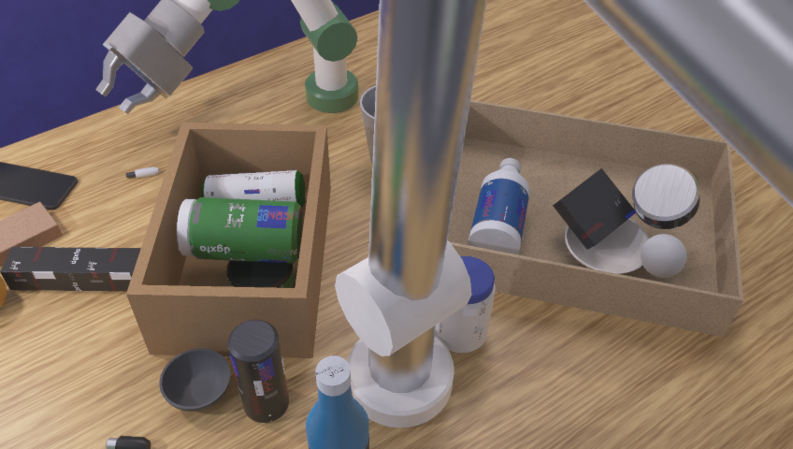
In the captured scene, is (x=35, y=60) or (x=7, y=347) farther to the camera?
(x=35, y=60)

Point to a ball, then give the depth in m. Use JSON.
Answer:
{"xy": [663, 255], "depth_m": 0.971}

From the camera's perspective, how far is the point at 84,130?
1227 mm

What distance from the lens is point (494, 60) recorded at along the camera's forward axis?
4.519 ft

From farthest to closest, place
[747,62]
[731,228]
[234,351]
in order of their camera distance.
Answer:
[731,228] > [234,351] > [747,62]

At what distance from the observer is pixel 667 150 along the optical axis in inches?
45.24

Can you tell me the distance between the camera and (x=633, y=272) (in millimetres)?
1038

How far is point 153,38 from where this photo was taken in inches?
42.70

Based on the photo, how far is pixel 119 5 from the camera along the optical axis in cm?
139.9

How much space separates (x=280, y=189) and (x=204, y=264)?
5.70 inches

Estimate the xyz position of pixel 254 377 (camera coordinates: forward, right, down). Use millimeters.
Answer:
(805, -149, 160)

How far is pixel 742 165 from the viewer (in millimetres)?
1195

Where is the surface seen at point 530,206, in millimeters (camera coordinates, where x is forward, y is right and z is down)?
(1122, 196, -27)

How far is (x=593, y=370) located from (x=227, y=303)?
44.5cm

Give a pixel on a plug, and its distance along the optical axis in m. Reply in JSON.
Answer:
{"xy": [143, 172], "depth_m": 1.147}

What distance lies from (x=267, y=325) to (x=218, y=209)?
0.20 m

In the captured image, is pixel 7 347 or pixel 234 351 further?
pixel 7 347

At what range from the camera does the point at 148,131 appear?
4.030 ft

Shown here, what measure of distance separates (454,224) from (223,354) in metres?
0.37
